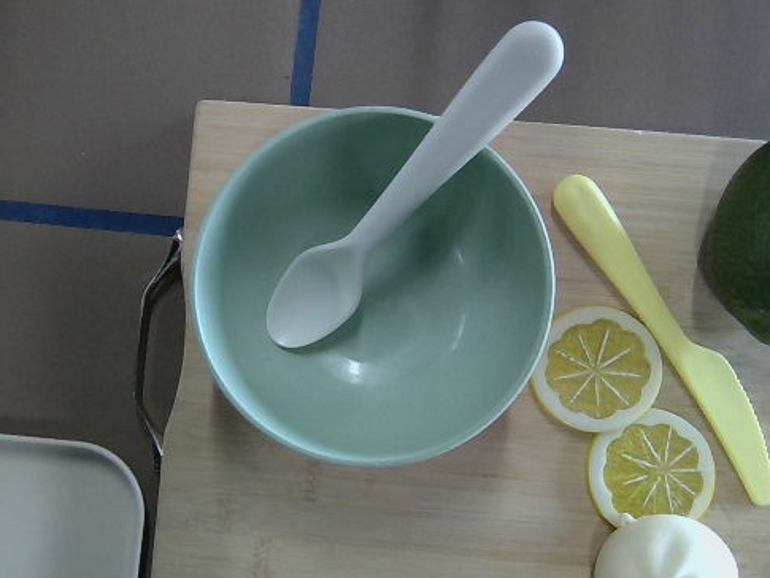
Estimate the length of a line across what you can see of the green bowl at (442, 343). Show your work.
True span ≈ 13.6 cm
Opposite edges: (373, 108), (373, 464)
Span in the image = 464 - 108 = 356 px
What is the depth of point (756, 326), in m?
0.315
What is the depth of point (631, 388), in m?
0.342
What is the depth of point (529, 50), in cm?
24.8
